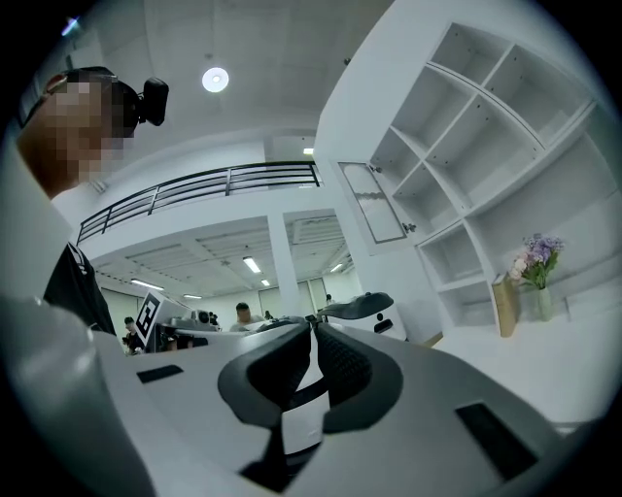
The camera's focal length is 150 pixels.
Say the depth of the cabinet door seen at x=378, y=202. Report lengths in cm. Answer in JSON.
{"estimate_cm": 76.0}
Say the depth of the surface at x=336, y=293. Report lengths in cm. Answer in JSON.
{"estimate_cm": 550.6}
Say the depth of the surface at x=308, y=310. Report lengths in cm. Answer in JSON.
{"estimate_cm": 556.5}
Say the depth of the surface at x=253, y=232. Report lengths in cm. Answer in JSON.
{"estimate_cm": 273.4}
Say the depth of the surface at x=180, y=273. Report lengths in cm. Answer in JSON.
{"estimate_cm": 343.7}
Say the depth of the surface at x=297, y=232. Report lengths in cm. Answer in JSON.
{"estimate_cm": 296.1}
